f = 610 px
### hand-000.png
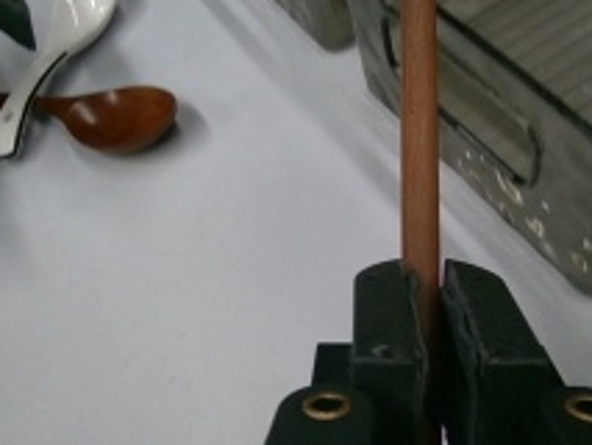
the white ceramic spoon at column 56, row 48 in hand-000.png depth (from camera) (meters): 0.35
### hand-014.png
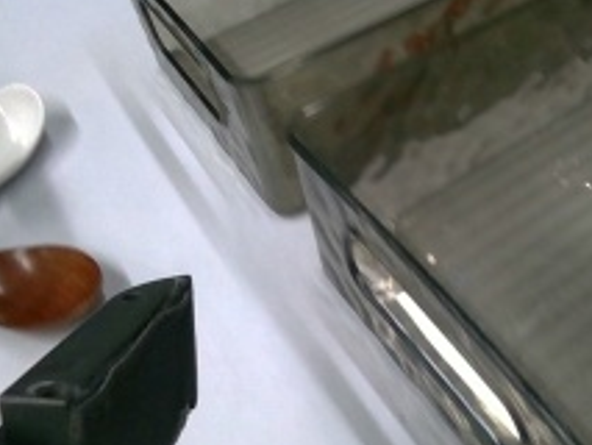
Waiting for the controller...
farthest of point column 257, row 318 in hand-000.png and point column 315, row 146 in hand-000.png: point column 315, row 146 in hand-000.png
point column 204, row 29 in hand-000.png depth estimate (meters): 0.35
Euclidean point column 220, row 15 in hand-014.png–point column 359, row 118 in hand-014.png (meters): 0.18
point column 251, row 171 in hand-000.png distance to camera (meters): 0.28
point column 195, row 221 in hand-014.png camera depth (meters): 0.29
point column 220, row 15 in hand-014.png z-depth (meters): 0.37
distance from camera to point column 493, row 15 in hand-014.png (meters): 0.25
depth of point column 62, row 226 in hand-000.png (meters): 0.29
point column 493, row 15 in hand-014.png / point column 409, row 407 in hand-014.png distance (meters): 0.16
